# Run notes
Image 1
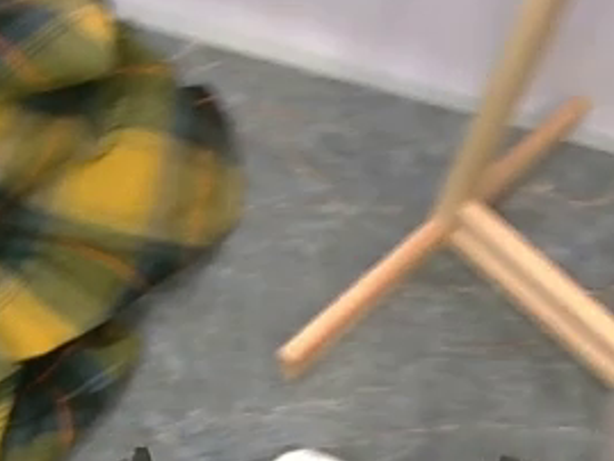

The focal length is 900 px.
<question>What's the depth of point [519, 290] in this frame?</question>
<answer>513mm</answer>
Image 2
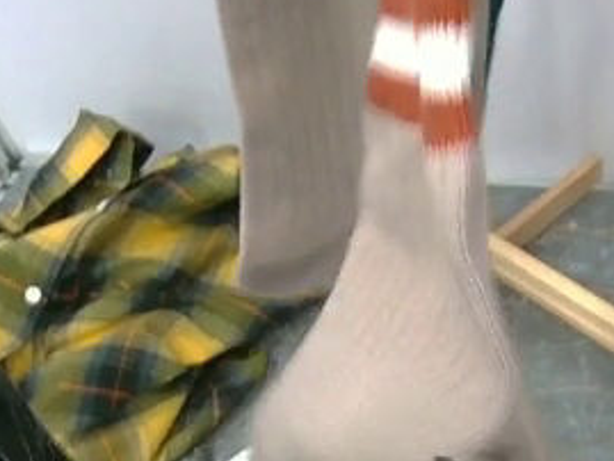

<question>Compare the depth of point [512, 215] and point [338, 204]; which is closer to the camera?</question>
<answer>Point [338, 204]</answer>
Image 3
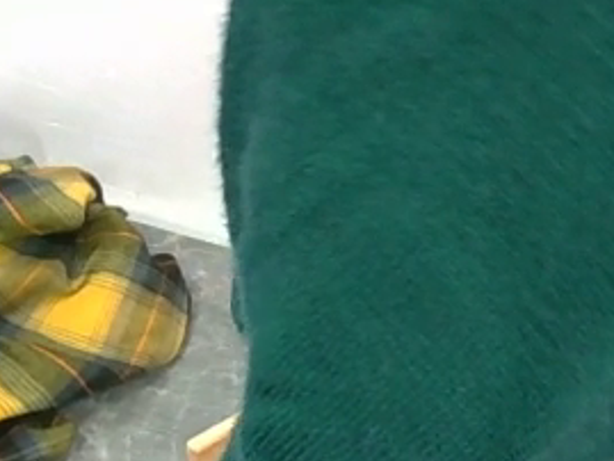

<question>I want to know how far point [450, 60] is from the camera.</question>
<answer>77mm</answer>
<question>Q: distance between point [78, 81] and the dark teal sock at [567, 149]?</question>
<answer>702mm</answer>
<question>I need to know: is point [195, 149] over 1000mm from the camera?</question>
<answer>No</answer>
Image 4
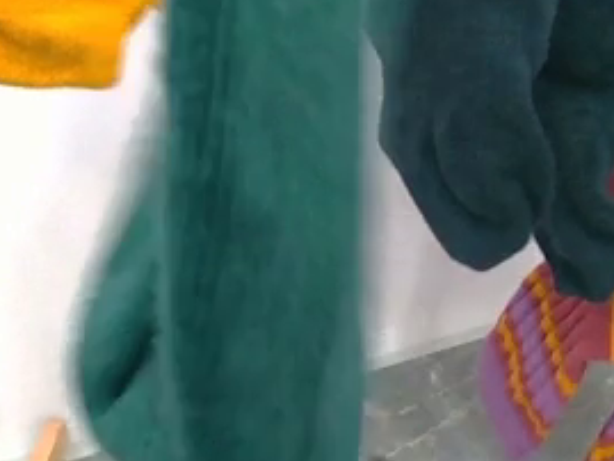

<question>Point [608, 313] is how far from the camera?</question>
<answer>366mm</answer>
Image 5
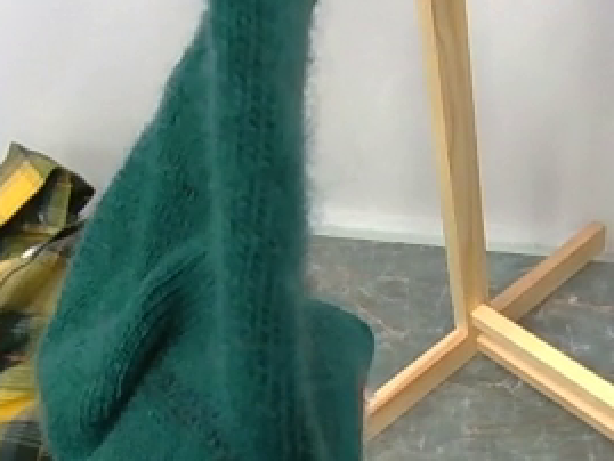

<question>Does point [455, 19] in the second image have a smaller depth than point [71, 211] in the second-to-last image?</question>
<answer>Yes</answer>
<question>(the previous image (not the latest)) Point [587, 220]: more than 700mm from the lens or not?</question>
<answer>No</answer>
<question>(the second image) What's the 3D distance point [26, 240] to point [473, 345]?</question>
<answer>612mm</answer>
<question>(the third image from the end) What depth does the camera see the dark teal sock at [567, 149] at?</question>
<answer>77mm</answer>
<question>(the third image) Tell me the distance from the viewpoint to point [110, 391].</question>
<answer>611mm</answer>
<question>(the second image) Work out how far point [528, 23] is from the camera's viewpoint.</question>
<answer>711mm</answer>
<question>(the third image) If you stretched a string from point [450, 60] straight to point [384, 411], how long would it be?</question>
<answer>31mm</answer>
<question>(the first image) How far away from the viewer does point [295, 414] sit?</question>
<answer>477mm</answer>
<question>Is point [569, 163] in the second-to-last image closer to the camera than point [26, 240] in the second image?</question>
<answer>Yes</answer>
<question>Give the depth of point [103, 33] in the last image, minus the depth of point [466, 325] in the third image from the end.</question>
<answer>666mm</answer>
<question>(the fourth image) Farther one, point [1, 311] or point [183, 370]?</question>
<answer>Point [1, 311]</answer>
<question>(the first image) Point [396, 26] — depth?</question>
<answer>595mm</answer>
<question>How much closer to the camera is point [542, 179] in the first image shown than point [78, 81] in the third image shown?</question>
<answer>158mm</answer>
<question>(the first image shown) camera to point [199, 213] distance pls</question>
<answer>512mm</answer>
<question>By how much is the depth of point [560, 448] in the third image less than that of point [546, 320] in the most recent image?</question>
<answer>555mm</answer>
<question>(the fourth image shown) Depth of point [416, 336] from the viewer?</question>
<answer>650mm</answer>
